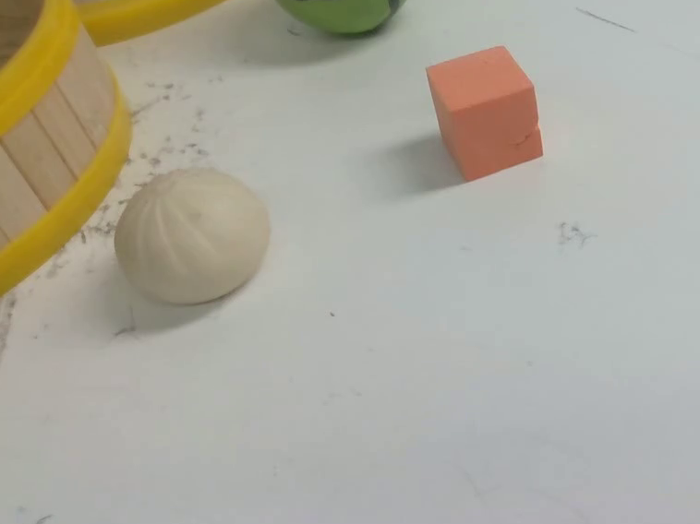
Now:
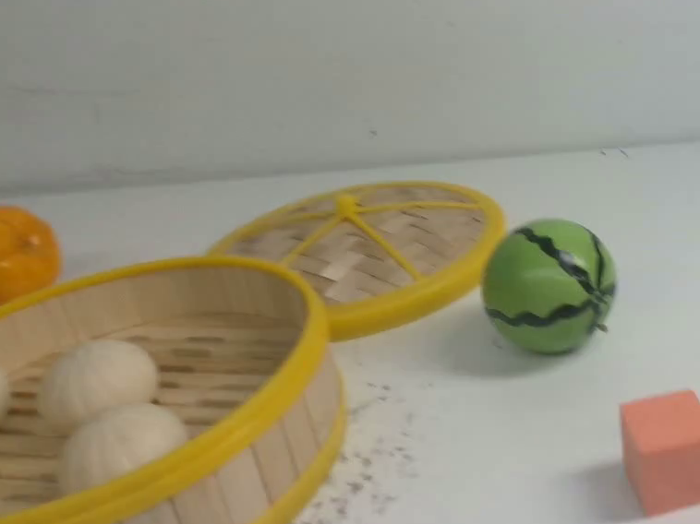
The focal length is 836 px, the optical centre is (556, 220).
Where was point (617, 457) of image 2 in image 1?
[433, 127]
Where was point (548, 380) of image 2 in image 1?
[353, 62]
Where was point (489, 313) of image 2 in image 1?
out of view
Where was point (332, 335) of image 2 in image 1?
[95, 35]
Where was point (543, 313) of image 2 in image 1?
out of view
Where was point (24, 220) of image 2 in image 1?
out of view
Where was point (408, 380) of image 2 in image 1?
[194, 77]
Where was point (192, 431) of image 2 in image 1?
out of view
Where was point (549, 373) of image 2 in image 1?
[354, 55]
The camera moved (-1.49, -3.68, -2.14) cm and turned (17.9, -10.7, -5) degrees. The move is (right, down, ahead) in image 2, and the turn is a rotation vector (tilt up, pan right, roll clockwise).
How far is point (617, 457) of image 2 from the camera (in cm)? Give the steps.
Same point in image 1: (433, 127)
Lens distortion: small
Without the rotation = (433, 127) rotated by (-17.9, 10.7, 5) degrees = (588, 387)
Disparity in y = 387 - 457 = -70 px
Pixels from centre = 387 - 220 = 167 px
Depth = (focal length * move down - pixels from centre * move ahead) / disparity = (836 * (-3.68) - 167 * (-2.14)) / (-70) = (-3076.48 - (-357.38)) / (-70) = -2719.1 / (-70) = 38.8 cm
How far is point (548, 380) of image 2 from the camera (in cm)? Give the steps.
Same point in image 1: (353, 62)
Lens distortion: small
Without the rotation = (353, 62) rotated by (-17.9, 10.7, 5) degrees = (518, 317)
Disparity in y = 317 - 380 = -63 px
Pixels from centre = 317 - 220 = 97 px
Depth = (focal length * move down - pixels from centre * move ahead) / disparity = (836 * (-3.68) - 97 * (-2.14)) / (-63) = (-3076.48 - (-207.58)) / (-63) = -2868.9 / (-63) = 45.5 cm
